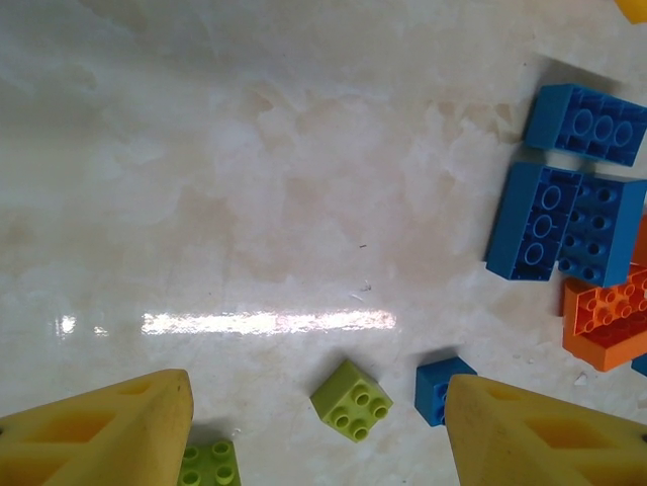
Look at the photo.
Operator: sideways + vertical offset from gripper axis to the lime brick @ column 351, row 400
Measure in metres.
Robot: Right: 0.017 m and down: 0.096 m
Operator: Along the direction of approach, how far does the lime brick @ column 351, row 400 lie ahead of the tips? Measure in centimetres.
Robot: About 8.7 cm
